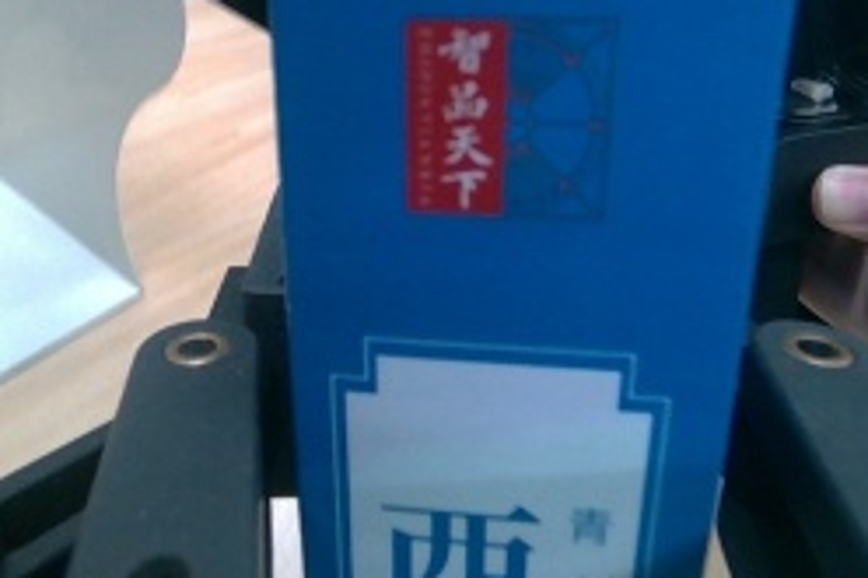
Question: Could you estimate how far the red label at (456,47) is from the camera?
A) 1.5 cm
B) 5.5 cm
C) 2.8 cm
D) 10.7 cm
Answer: B

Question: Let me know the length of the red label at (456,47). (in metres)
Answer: 0.014 m

